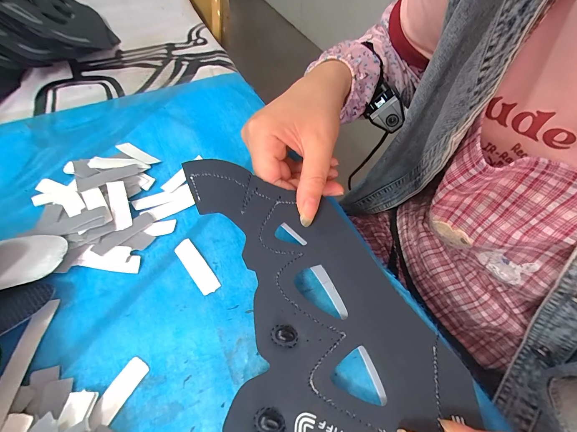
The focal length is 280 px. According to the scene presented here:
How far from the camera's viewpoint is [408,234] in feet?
1.143

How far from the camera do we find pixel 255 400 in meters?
0.148

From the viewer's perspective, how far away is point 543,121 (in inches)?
6.47

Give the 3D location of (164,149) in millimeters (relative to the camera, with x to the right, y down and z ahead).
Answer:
(-120, -64, 266)

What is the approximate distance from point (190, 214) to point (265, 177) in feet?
0.246

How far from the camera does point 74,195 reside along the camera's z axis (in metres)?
0.224

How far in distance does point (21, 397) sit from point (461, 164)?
29.0 centimetres

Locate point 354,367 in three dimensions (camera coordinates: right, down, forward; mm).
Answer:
(39, 90, 163)

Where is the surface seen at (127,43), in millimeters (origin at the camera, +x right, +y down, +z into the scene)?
(-205, -220, 352)

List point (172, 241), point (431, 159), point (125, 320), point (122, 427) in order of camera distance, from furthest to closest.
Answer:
1. point (431, 159)
2. point (172, 241)
3. point (125, 320)
4. point (122, 427)

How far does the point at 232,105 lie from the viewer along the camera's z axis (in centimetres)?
30.5

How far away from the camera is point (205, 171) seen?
18.4cm

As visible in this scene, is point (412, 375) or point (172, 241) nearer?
point (412, 375)

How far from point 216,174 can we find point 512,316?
29.4 cm

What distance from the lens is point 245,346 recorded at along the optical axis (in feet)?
0.552

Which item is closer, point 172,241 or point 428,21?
point 172,241

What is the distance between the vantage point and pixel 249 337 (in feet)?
0.558

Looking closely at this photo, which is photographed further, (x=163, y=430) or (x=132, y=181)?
(x=132, y=181)

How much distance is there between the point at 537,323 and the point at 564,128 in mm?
153

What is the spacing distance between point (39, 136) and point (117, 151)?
0.257 ft

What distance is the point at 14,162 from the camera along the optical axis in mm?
242

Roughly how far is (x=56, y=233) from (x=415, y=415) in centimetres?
26.1

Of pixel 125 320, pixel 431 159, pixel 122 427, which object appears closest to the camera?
pixel 122 427
